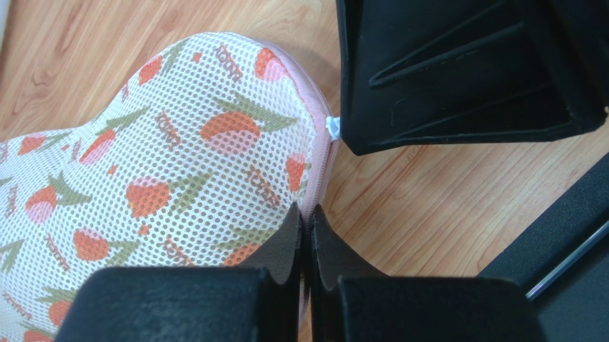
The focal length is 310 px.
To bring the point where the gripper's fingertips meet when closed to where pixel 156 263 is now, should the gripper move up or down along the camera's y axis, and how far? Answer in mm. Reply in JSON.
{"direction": "down", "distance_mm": 25}

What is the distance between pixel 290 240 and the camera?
0.325ft

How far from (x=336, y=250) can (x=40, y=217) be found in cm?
18.3

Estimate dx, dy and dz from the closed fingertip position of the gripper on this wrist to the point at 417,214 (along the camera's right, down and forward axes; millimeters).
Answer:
(58, 2, 11)

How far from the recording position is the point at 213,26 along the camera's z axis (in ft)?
0.707

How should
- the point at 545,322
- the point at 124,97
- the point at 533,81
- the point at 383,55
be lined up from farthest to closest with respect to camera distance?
the point at 124,97
the point at 545,322
the point at 383,55
the point at 533,81

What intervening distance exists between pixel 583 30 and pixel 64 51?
361mm

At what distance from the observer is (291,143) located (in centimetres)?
14.6

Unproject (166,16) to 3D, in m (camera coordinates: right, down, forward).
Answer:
(-0.108, -0.120, 0.233)

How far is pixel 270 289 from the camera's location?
40mm

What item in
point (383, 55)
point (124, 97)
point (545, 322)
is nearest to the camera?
point (383, 55)

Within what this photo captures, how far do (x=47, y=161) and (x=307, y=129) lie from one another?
6.77 inches

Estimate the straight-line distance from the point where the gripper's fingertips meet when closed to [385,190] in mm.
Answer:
47

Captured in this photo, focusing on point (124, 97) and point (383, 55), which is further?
point (124, 97)

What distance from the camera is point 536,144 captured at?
0.143 metres

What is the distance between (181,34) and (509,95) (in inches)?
8.88

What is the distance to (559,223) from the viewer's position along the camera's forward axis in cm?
13.9

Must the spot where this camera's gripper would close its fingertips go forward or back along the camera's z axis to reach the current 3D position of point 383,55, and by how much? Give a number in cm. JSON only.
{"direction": "back", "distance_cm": 6.2}

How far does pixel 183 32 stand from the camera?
0.226m

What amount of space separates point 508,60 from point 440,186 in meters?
0.101

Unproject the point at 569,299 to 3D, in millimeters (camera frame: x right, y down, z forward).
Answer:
(115, 55, 135)

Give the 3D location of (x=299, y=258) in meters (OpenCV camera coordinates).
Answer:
(-0.003, 0.023, 0.085)

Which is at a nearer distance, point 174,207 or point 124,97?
point 174,207

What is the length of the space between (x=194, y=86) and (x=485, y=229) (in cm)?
16.2

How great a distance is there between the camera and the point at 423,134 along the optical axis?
0.096 metres

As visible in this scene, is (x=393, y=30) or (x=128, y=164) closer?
(x=393, y=30)

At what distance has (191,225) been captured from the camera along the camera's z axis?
14.7 cm
